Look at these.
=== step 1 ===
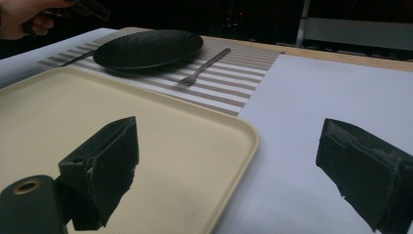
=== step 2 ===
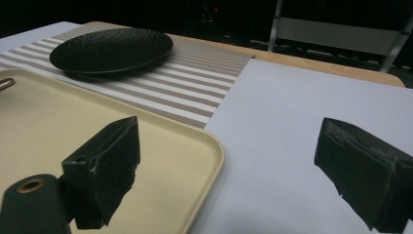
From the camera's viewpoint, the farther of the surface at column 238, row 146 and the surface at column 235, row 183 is the surface at column 238, row 146.
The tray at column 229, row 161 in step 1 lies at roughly 19.9 cm from the camera.
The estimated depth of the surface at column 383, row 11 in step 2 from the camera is 133.0 cm.
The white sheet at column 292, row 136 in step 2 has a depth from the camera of 24.0 cm.
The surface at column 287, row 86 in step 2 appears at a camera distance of 32.3 cm.
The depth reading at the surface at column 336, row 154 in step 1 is 8.0 cm.
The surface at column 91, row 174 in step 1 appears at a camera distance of 6.0 cm.
